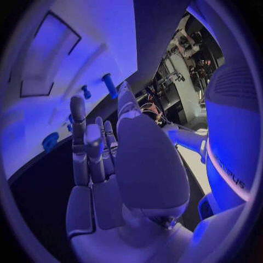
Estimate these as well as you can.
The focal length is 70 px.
> Find the depth of the upright blue peg at <109, 85>.
13.7 cm
> I'm trying to tell which is farther from the camera, point <79, 62> or point <184, 99>.
point <184, 99>
> If I'm looking through this camera, how far away is point <175, 61>?
184.5 cm
> I'm trying to figure out if point <188, 117> or point <133, 48> is closer to the camera. Which?
point <133, 48>
> Is it the case that point <183, 134> lies farther from the camera than point <81, 93>?
yes
> What's the 3D distance point <133, 48> to the upright blue peg at <109, 85>?
8.0 cm
